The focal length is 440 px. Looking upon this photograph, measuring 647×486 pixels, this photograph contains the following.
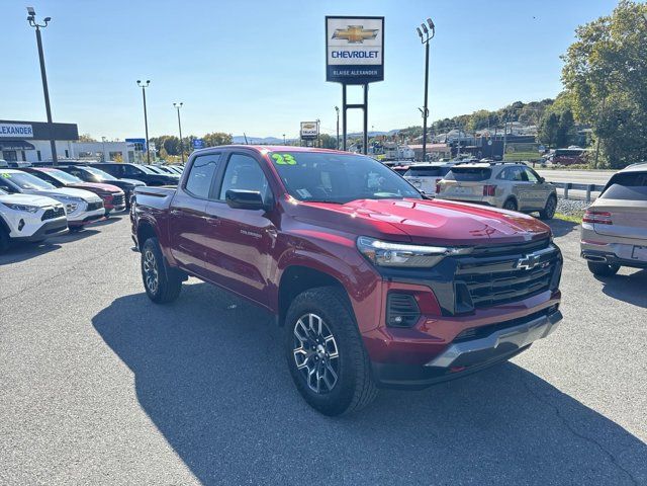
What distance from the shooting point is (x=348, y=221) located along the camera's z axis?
3.09m

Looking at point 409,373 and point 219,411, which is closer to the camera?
point 409,373

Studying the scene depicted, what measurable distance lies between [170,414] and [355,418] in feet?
4.45

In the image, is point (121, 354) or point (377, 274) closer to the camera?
point (377, 274)

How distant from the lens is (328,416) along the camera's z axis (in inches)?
125

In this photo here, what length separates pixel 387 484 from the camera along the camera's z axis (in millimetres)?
2523

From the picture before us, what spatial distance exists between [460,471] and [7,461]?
276 cm

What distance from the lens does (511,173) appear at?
11.8m

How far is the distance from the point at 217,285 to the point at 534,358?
321cm

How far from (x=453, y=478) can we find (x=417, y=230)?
4.88 feet

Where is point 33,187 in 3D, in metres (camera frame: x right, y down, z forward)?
(-7.47, -1.42, 11.35)

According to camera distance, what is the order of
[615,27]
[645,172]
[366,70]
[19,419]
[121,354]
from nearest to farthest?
[19,419] < [121,354] < [645,172] < [366,70] < [615,27]

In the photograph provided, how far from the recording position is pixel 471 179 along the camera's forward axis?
37.5 ft

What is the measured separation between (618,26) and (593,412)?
5255 cm

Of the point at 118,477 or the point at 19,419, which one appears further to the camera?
the point at 19,419

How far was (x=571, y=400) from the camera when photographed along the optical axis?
342cm

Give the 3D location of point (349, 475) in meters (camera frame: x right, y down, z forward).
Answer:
(0.15, 1.37, 2.60)

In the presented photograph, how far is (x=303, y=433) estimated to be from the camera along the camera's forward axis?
9.89 ft

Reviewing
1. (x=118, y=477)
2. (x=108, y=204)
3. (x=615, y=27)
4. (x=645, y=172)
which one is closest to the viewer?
(x=118, y=477)

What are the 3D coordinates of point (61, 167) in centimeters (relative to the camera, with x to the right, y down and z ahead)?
(-987, -283, 1656)

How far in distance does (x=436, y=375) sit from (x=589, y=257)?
4.87 meters

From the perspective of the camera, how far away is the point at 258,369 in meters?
3.99

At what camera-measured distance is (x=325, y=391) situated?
3.20 metres
